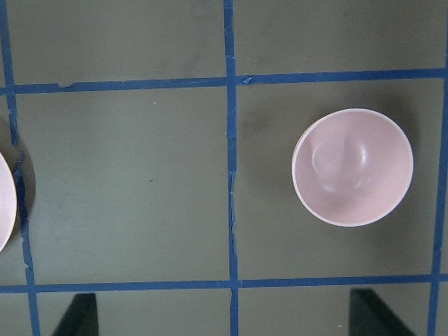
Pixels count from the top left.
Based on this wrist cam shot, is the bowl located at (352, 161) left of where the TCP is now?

No

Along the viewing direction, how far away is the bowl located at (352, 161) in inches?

17.6 in

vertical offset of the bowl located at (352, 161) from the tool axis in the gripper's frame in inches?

0.7 in up

